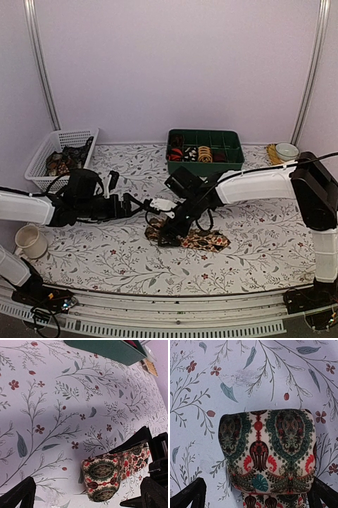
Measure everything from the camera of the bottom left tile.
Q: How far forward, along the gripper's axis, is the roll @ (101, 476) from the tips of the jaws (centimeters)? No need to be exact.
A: Approx. 5 cm
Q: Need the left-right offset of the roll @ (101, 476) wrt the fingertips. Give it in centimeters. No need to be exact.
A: Right by 2 cm
